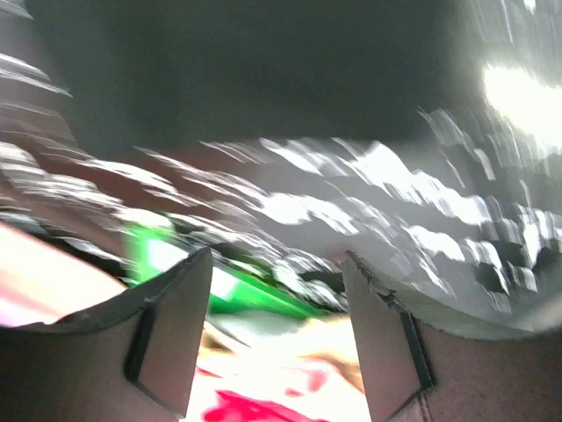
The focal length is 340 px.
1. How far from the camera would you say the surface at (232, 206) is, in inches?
10.8 in
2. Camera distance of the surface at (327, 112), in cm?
20.3 cm
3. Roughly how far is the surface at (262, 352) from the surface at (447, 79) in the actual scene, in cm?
25.4 cm
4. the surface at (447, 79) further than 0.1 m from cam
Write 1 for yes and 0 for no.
1
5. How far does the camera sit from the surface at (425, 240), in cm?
23.6 cm
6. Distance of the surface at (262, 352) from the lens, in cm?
30.5 cm
